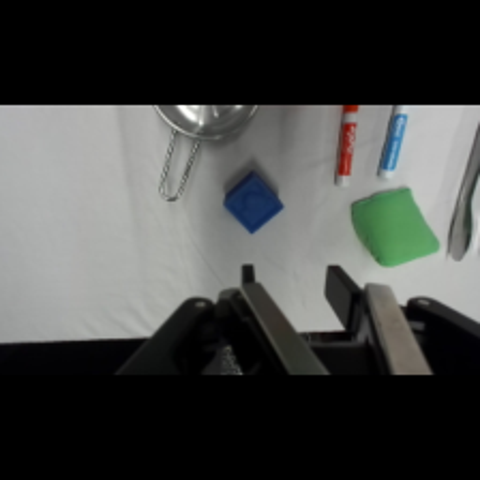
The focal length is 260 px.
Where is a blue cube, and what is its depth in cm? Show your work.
Location: (253, 202)
Endpoints: (236, 219), (269, 185)
Apparent size = sqrt((269 - 236)^2 + (219 - 185)^2) = 47 px
True size: about 6.0 cm
Depth = focal length * true size / apparent size = 260 * 6.0 / 47 = 33.2 cm
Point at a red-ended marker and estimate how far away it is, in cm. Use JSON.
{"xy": [346, 144], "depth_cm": 34.5}
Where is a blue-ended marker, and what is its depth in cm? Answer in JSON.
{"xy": [393, 142], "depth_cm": 34.5}
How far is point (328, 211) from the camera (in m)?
0.391
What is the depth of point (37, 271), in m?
0.414
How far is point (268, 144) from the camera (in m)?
0.355
